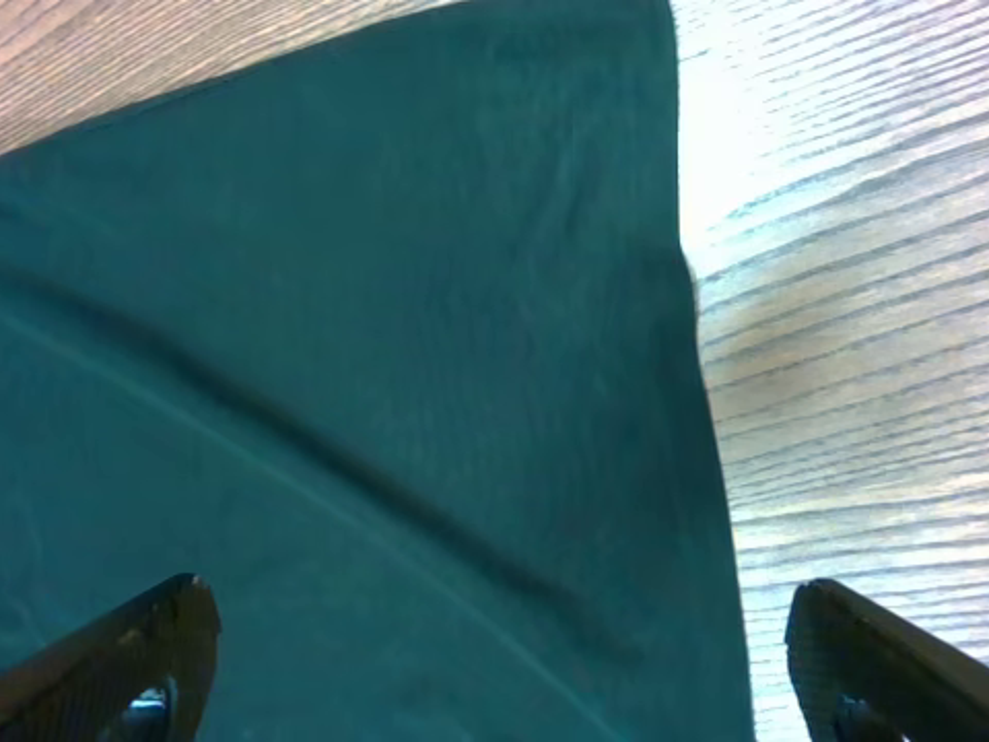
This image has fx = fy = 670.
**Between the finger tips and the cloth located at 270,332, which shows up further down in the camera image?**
The finger tips.

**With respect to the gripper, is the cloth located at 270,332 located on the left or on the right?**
Left.

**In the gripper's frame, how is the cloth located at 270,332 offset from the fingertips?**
109 millimetres to the left / 43 millimetres down / 218 millimetres forward.

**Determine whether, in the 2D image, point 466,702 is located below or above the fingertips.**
Below.

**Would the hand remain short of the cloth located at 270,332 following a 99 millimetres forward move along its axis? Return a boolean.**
True

